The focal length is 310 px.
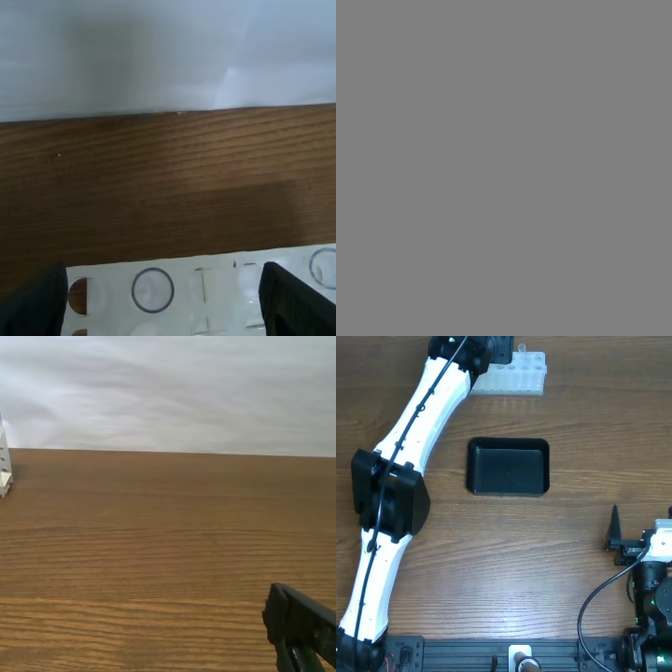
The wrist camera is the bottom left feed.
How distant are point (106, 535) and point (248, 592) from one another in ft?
0.588

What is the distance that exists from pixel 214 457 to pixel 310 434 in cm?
19.8

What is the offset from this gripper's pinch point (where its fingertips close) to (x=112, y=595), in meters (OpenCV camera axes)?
(-0.041, 0.063, 0.212)

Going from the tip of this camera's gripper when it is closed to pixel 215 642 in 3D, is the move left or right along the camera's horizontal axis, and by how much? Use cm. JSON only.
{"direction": "right", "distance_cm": 5.8}

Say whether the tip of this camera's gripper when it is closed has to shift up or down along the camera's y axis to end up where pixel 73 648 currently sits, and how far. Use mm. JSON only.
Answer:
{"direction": "down", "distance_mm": 94}

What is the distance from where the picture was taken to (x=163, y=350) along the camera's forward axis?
0.535m

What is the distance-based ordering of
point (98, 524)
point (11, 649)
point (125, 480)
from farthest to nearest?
1. point (125, 480)
2. point (98, 524)
3. point (11, 649)

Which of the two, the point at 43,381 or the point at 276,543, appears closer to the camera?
the point at 276,543

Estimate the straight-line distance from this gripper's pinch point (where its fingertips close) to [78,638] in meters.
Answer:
0.198

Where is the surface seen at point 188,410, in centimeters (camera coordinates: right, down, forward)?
(3.8, -17.8, 60.2)

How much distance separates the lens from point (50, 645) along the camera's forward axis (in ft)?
0.823

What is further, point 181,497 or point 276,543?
point 181,497

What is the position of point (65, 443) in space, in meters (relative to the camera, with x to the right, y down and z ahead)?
(-0.209, -0.123, 0.596)

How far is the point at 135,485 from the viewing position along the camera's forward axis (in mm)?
508

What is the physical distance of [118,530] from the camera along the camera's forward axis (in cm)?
40.2

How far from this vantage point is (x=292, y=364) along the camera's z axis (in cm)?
58.6

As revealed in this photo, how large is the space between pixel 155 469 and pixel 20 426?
28.0 cm

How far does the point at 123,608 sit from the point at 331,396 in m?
0.568

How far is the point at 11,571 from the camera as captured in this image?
1.025 feet

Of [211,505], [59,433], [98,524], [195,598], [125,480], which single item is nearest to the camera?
[195,598]

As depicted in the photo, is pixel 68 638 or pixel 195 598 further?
pixel 195 598

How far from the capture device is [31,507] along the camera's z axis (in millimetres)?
417

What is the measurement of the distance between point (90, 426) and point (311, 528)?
0.415 metres

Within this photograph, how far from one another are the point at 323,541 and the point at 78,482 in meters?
0.367

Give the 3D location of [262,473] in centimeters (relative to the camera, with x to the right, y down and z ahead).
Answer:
(17.0, -5.6, 60.4)

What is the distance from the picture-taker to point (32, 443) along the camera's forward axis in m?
0.585

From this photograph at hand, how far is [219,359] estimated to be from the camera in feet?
1.836
